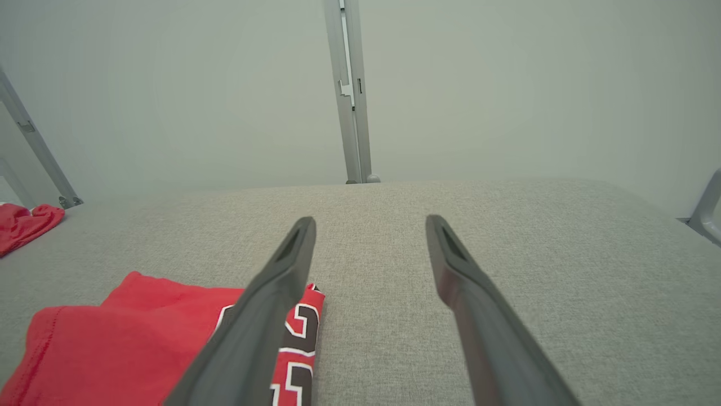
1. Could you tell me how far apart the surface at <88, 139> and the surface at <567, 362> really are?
1114 mm
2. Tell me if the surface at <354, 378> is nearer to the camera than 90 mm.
No
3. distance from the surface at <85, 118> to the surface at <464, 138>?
989 mm
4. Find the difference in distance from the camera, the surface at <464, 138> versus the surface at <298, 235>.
516 mm
